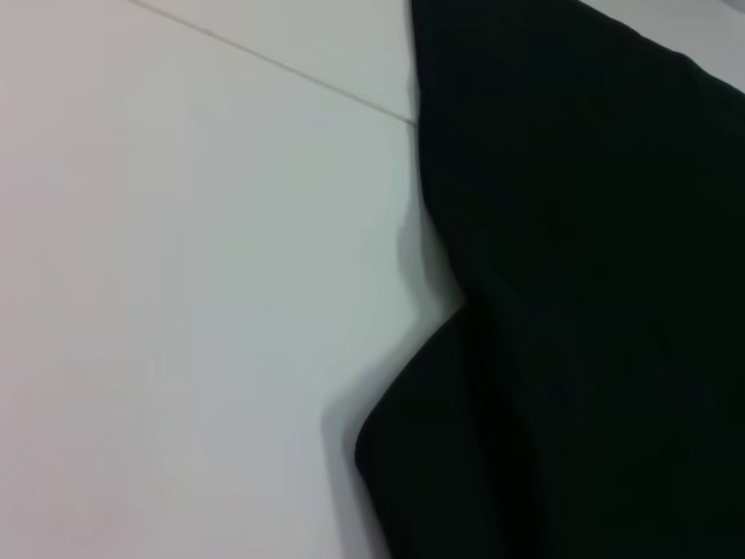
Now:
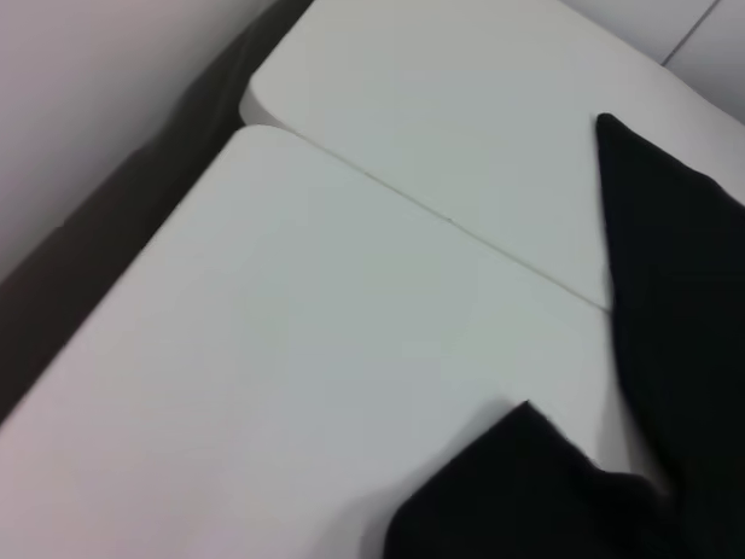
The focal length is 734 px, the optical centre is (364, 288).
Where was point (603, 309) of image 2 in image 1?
[406, 120]
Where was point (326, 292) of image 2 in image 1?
[27, 129]
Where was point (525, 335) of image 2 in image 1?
[309, 156]
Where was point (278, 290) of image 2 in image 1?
out of view
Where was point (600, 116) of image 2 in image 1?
out of view
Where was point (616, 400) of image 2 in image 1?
[418, 216]
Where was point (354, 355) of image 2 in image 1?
[67, 201]
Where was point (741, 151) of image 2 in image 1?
out of view
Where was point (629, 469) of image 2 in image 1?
[430, 286]
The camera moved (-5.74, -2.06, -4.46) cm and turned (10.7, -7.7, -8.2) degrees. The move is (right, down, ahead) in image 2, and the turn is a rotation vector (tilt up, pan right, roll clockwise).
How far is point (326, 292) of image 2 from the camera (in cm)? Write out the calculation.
In image 1: (27, 129)
Lens distortion: small
Without the rotation = (27, 129) rotated by (-10.7, 7.7, 8.2) degrees = (162, 236)
Parallax in x = 162 - 326 = -164 px
Pixels from centre = 162 - 364 = -202 px
Depth = (focal length · move right - pixels from centre · move ahead) / parallax = (734 · (-5.74) - (-202) · (-4.46)) / (-164) = (-4213.16 - 900.92) / (-164) = -5114.08 / (-164) = 31.2 cm
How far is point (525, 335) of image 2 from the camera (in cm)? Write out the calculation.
In image 1: (309, 156)
Lens distortion: small
Without the rotation = (309, 156) rotated by (-10.7, 7.7, 8.2) degrees = (417, 295)
Parallax in x = 417 - 525 = -108 px
Pixels from centre = 417 - 364 = 53 px
Depth = (focal length · move right - pixels from centre · move ahead) / parallax = (734 · (-5.74) - 53 · (-4.46)) / (-108) = (-4213.16 - (-236.38)) / (-108) = -3976.78 / (-108) = 36.8 cm
